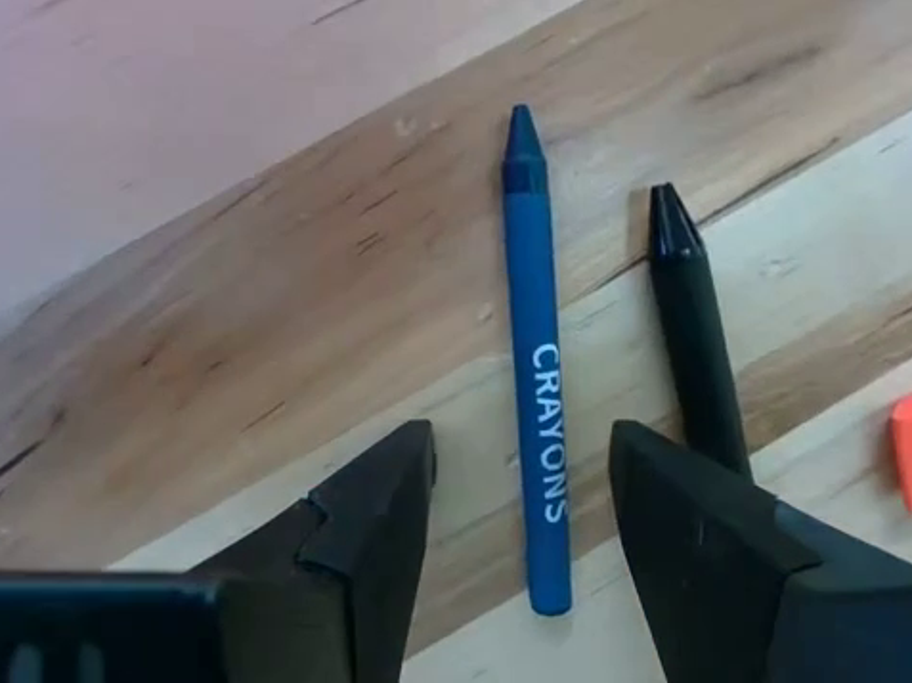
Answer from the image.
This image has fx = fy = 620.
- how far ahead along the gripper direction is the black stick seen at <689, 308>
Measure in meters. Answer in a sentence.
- The forward offset of the black stick seen at <689, 308> from the gripper's fingertips along the gripper's pointing direction is 0.008 m.
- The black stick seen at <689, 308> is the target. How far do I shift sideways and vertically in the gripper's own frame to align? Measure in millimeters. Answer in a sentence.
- It's 28 mm right and 24 mm up in the gripper's frame.
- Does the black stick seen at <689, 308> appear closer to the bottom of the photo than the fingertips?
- No.
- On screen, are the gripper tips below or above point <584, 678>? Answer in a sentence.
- The gripper tips appear above point <584, 678> in the photo.
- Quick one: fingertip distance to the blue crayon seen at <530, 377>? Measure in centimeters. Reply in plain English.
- Straight-line range from the fingertips to the blue crayon seen at <530, 377>: 1.3 cm.
